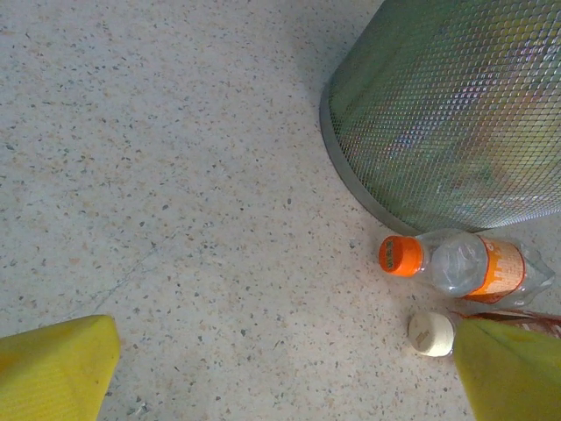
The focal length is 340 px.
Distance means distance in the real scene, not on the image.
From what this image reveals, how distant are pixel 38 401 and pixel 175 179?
0.599ft

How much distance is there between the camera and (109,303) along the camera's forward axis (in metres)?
0.193

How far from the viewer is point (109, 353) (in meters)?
0.091

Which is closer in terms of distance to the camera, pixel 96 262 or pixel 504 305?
pixel 96 262

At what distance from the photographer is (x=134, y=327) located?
0.637ft

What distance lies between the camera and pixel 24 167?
0.199 meters

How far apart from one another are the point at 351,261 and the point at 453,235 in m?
0.082

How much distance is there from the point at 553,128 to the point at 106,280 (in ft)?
0.848

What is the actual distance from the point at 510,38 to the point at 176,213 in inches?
8.42

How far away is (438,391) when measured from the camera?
26.8 cm

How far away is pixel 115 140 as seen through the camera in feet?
0.750

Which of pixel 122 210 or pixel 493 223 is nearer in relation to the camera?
pixel 122 210

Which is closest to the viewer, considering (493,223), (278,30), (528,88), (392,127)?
(528,88)

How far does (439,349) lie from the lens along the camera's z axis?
0.249 m

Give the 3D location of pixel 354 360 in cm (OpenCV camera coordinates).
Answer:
(5.4, 10.9, 24.6)

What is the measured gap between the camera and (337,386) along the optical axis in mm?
233

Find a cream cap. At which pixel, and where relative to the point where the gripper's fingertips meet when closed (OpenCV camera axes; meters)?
(431, 333), offset (0.111, 0.058, 0.159)

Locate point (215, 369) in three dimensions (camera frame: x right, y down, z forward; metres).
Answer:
(-0.039, 0.096, 0.205)
